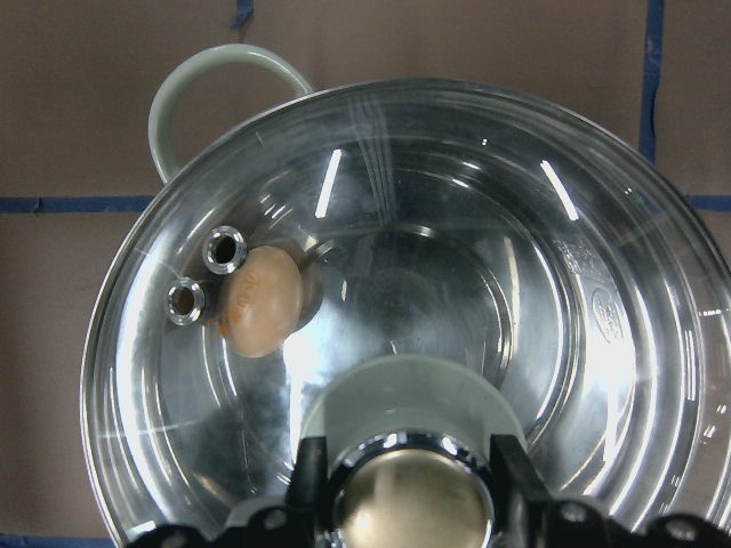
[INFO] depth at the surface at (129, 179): 33.1 centimetres
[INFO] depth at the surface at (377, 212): 27.5 centimetres
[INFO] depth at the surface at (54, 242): 33.8 centimetres
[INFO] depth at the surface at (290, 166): 21.9 centimetres
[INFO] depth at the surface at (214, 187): 20.7 centimetres
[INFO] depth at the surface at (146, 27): 31.7 centimetres
